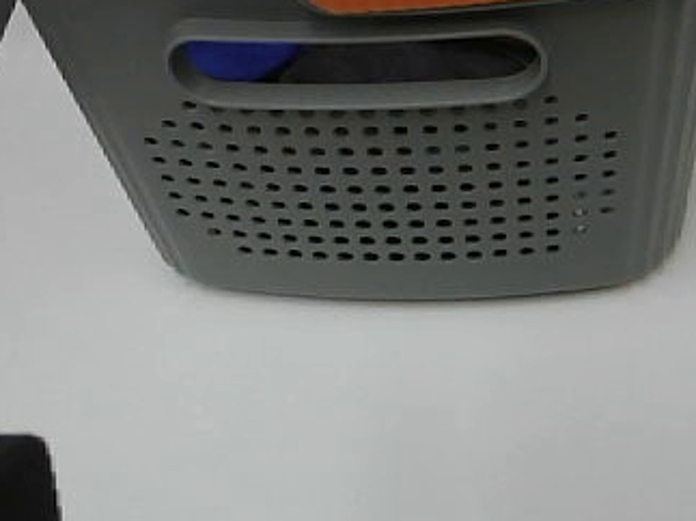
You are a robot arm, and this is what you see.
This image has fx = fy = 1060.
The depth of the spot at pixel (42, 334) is 47.0 centimetres.
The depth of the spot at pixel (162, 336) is 45.9 centimetres.
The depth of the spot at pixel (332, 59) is 41.0 centimetres.
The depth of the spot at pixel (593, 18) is 31.2 centimetres.
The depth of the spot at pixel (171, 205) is 41.9 centimetres.
